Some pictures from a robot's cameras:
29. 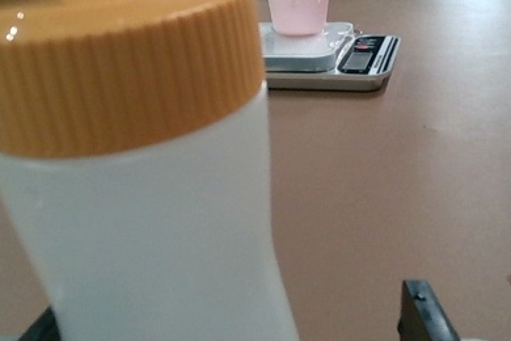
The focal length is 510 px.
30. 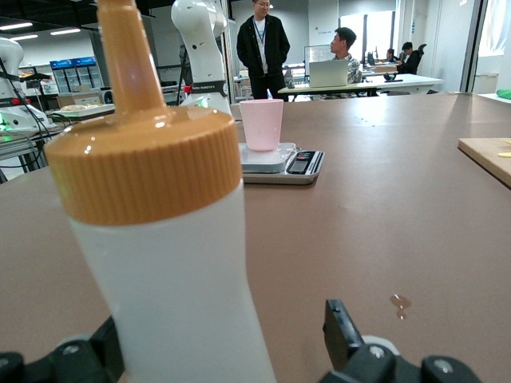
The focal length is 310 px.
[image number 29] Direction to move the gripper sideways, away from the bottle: right.
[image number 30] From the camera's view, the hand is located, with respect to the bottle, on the right.
